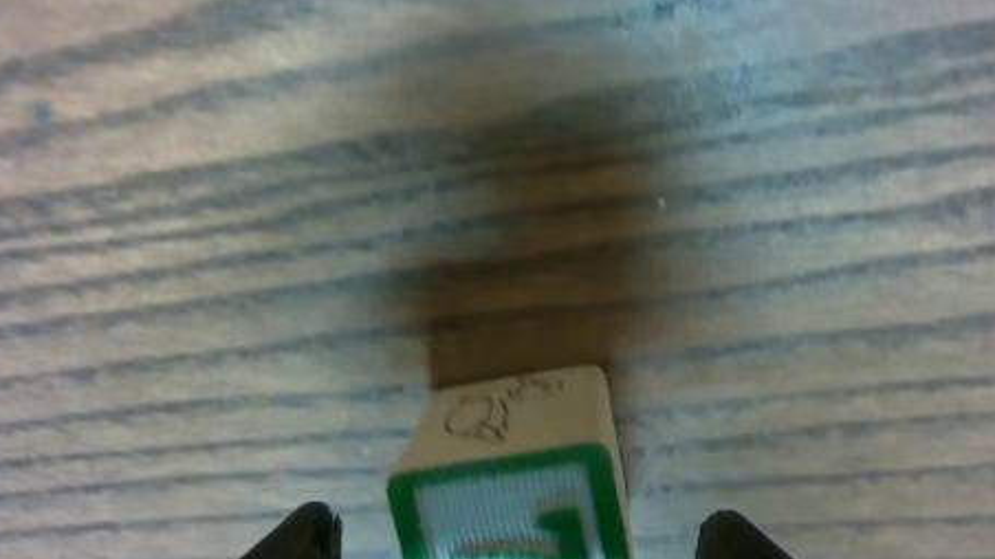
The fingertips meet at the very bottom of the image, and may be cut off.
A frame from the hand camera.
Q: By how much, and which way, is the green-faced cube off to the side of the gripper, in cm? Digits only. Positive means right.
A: -0.4
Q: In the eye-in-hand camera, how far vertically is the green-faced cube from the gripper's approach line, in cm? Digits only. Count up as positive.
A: 0.9
